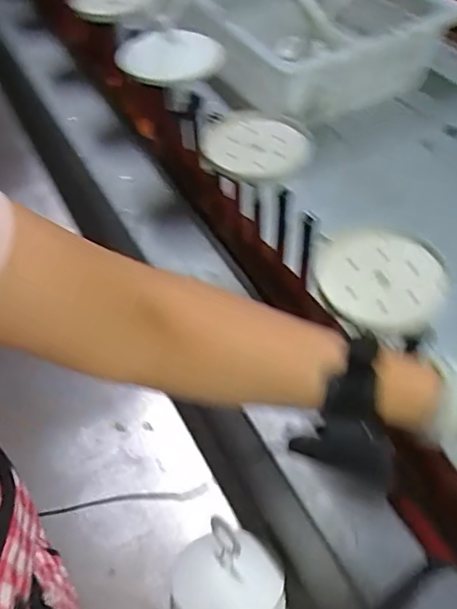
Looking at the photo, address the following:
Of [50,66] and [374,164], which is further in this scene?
[50,66]

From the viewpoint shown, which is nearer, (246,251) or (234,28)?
(246,251)

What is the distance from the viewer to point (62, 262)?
31.1 centimetres

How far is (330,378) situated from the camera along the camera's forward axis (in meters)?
0.339

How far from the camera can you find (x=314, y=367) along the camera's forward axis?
33.9cm

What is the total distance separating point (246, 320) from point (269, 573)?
39.3cm

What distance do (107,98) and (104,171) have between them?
178 mm

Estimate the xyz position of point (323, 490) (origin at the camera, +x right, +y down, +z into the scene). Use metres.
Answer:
(0.093, 0.181, 0.529)

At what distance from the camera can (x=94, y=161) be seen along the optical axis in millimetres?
869

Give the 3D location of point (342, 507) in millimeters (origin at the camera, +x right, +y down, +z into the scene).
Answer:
(109, 193, 515)

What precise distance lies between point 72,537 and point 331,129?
2.325 feet

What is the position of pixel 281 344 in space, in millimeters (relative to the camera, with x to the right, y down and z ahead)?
(33, 25, 341)

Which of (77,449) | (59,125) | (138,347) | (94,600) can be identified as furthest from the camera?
(59,125)

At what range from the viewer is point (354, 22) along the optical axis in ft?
3.335

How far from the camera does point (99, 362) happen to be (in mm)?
334

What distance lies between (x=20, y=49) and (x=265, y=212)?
2.292 feet

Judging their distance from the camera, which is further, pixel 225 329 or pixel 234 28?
pixel 234 28

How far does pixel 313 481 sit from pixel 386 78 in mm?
731

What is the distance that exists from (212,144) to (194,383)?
325mm

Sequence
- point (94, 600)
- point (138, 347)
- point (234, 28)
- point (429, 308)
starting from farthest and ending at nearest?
point (234, 28)
point (94, 600)
point (429, 308)
point (138, 347)

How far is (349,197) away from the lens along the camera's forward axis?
0.819 meters

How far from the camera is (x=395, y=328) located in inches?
16.74

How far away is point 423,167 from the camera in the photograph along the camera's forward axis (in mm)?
859
